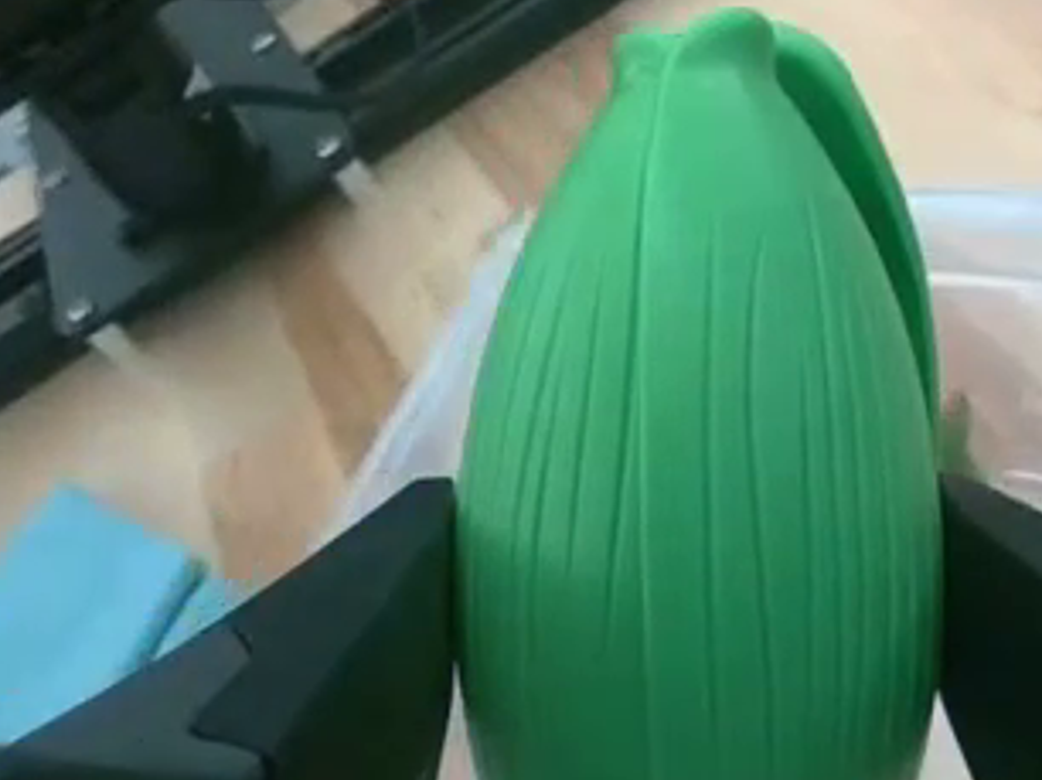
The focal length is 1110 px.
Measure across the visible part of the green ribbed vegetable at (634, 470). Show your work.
Physical size ≈ 4.0 cm
Edge pixels: (461, 470), (938, 470)
Size in the image = 938 − 461 = 477 px
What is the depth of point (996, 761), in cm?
8.8
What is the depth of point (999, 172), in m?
0.308
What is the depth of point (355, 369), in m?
0.357
